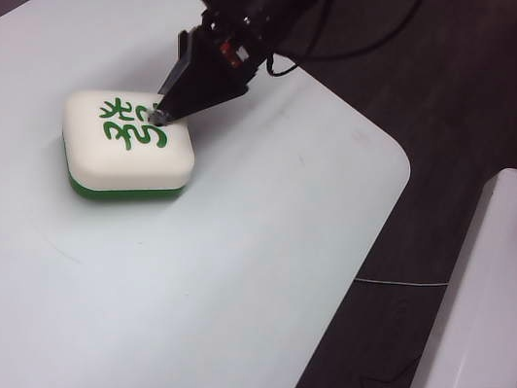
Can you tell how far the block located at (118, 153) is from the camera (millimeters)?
355 mm
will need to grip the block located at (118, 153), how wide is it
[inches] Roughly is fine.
4 in
